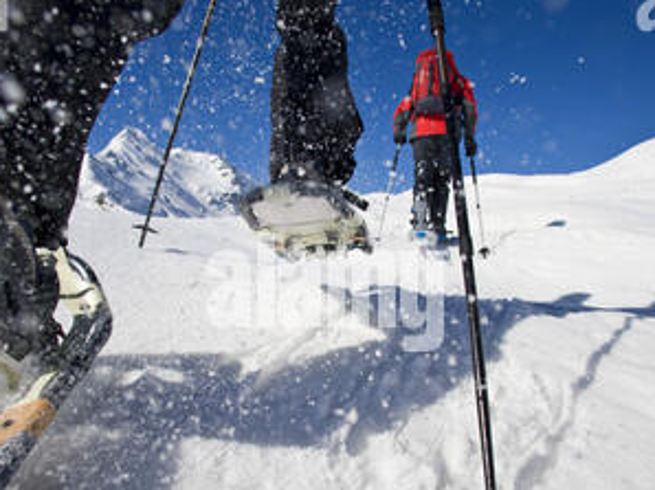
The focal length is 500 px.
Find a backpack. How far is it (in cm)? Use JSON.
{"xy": [431, 84], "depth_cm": 413.5}
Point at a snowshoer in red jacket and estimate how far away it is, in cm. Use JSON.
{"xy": [434, 137], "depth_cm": 431.3}
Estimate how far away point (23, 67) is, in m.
1.513
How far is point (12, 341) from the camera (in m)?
1.592
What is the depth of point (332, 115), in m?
2.473
